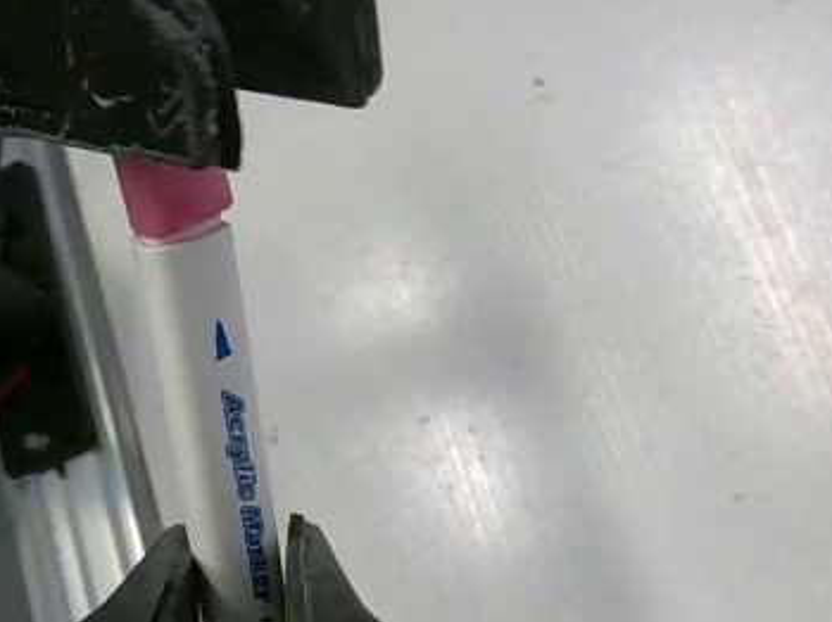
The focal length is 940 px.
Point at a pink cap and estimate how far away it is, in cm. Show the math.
Location: (172, 200)
Edge pixels: (125, 203), (226, 178)
Size in pixels = √((226 - 125)² + (203 - 178)²) = 104 px
Actual size ≈ 1.2 cm
Depth = focal length · actual size / size in pixels = 940 · 1.2 / 104 = 10.8 cm
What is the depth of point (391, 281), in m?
0.474
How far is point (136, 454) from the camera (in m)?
0.543
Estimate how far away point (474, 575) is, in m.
0.435
